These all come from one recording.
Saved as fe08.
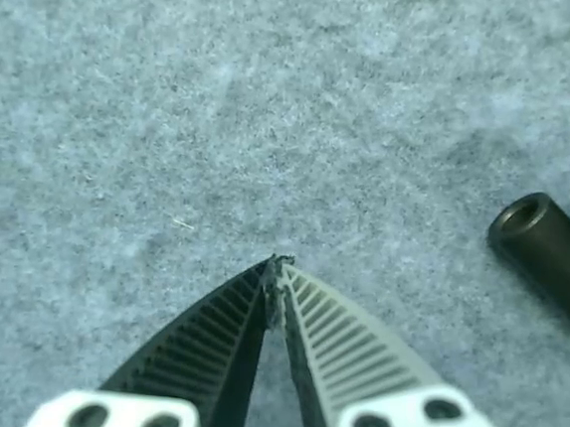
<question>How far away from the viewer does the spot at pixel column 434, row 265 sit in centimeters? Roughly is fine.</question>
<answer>Roughly 13 cm.</answer>
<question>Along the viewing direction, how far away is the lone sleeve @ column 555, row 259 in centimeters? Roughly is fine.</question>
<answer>Roughly 11 cm.</answer>
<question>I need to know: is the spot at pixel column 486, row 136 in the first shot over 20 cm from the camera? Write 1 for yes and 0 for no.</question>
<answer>0</answer>
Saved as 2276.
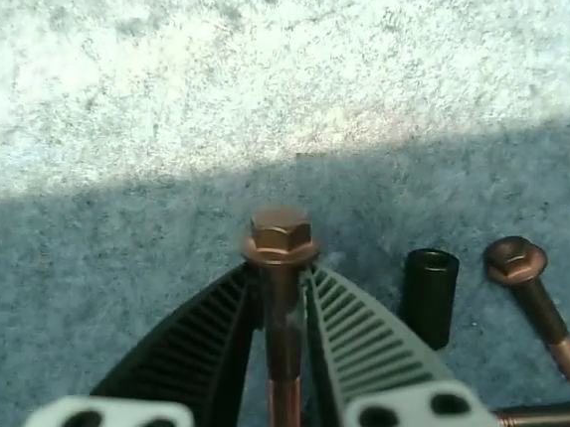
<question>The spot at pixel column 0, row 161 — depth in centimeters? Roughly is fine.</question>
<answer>Roughly 16 cm.</answer>
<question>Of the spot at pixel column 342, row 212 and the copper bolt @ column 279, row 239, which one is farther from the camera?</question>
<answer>The spot at pixel column 342, row 212.</answer>
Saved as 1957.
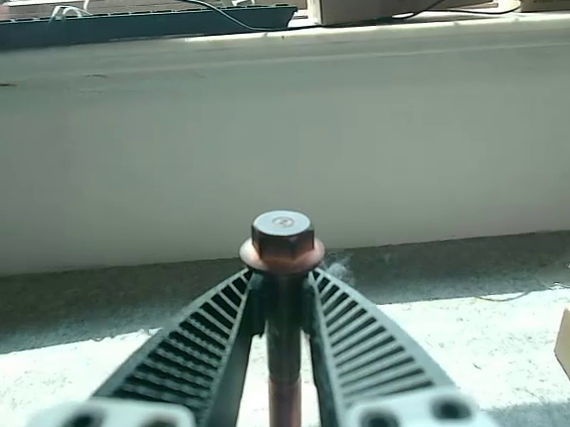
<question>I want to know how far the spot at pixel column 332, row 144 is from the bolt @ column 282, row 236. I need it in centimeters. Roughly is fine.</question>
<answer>Roughly 42 cm.</answer>
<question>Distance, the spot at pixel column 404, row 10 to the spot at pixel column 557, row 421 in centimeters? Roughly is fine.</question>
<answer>Roughly 39 cm.</answer>
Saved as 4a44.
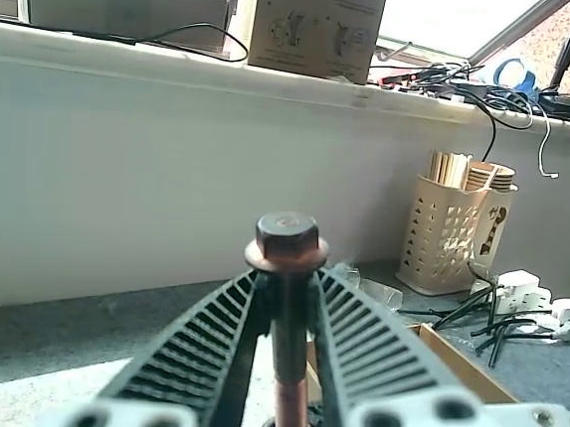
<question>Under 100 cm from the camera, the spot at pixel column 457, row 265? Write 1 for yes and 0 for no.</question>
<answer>1</answer>
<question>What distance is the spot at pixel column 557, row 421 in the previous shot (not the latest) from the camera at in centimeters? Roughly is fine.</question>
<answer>Roughly 33 cm.</answer>
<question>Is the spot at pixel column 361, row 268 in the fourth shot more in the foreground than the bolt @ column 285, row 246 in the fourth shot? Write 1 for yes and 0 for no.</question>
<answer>0</answer>
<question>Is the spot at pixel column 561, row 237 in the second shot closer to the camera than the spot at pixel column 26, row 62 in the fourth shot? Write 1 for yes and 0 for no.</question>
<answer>1</answer>
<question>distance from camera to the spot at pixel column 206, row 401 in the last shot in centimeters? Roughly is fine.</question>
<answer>Roughly 8 cm.</answer>
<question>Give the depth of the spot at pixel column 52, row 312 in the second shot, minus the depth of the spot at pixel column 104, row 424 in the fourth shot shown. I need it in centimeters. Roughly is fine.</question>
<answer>11 cm.</answer>
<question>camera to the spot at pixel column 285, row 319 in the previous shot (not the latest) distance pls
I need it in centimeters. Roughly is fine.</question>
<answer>Roughly 12 cm.</answer>
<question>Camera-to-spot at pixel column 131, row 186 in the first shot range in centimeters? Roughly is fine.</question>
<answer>Roughly 13 cm.</answer>
